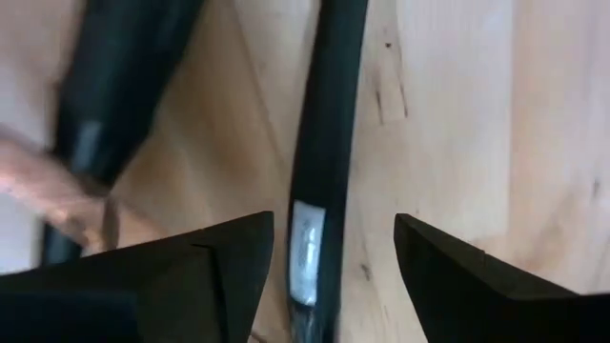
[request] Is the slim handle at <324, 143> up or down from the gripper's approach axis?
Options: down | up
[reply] up
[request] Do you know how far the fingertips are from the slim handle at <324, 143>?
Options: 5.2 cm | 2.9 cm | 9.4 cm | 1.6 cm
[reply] 2.9 cm
